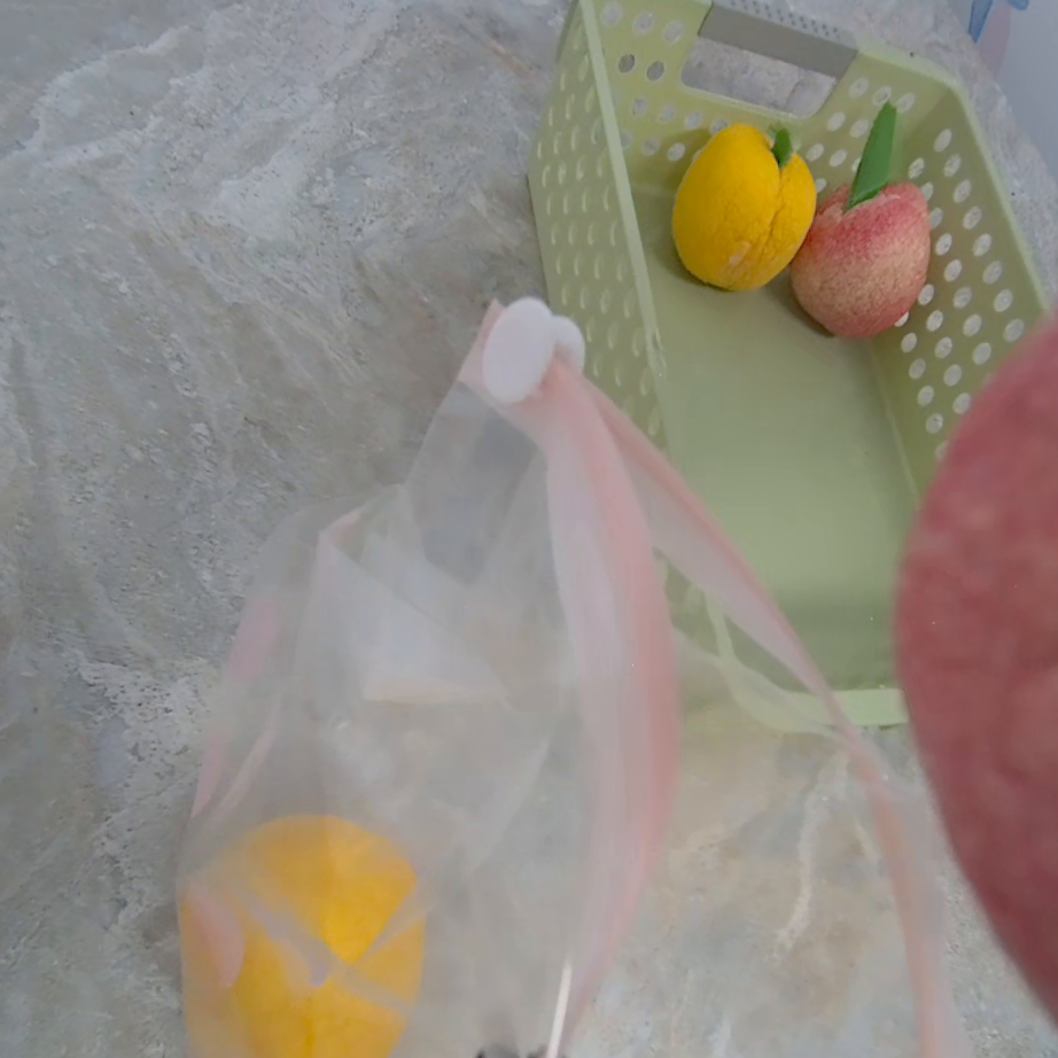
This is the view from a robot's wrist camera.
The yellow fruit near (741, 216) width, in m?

About 0.061 m across.

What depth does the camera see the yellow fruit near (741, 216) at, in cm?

About 35.3 cm from the camera.

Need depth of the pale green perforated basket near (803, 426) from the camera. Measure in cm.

I'd say 38.4 cm.

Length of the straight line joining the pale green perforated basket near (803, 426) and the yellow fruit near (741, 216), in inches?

Roughly 3.8 in in a straight line.

